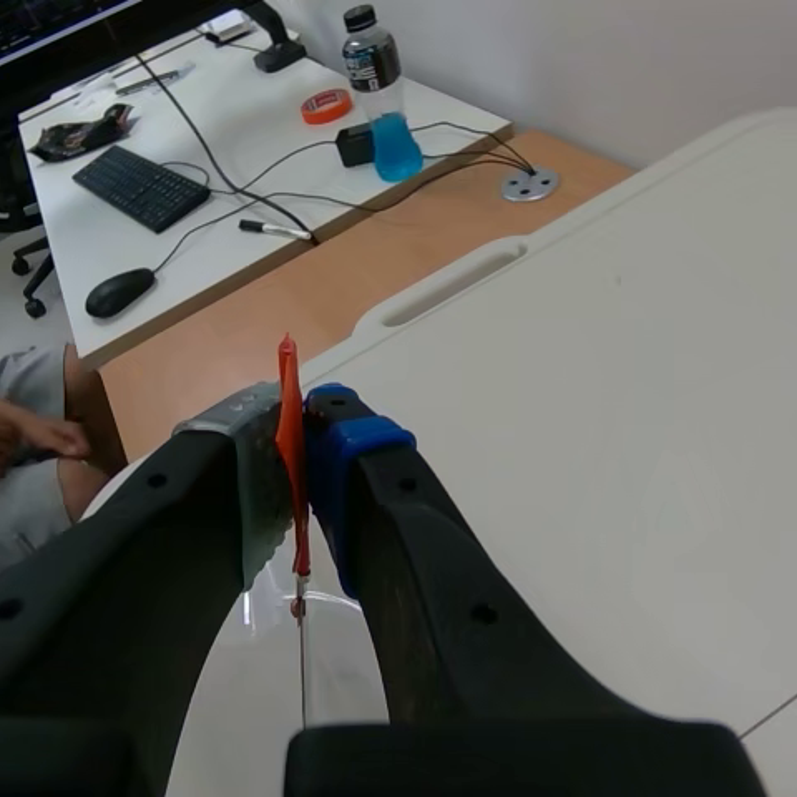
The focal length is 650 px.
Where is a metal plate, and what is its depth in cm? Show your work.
Pixel: (523, 186)
Edges: (501, 192), (558, 177)
Span in the image = sqrt((558 - 501)**2 + (192 - 177)**2) = 59 px
Real span ~ 7.2 cm
Distance from the camera = focal length * real span / span in the image = 650 * 7.2 / 59 = 79.3 cm
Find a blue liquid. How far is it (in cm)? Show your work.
Pixel: (397, 156)
Edges: (378, 118), (407, 178)
Span in the image = sqrt((407 - 378)**2 + (178 - 118)**2) = 67 px
Real span ~ 8.8 cm
Distance from the camera = focal length * real span / span in the image = 650 * 8.8 / 67 = 85.4 cm
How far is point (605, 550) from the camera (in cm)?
26.8
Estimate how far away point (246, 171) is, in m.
1.062
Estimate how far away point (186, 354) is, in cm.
79.7
